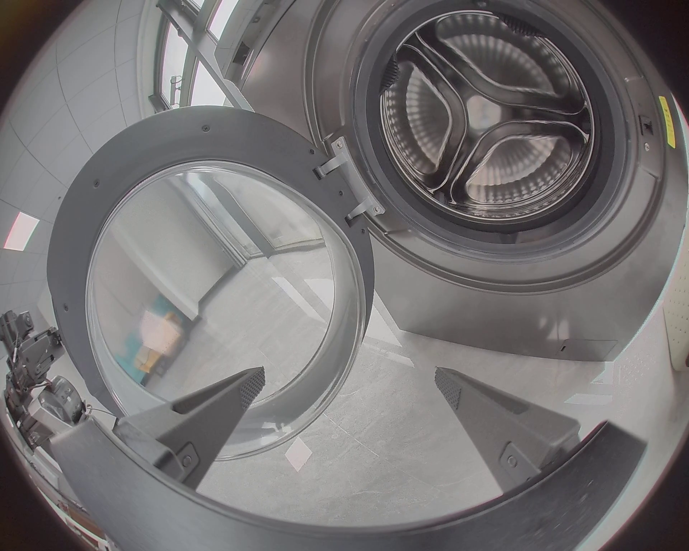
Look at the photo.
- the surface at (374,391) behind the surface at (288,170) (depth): 27.8 cm
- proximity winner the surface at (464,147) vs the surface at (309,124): the surface at (309,124)
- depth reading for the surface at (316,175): 21.6 cm
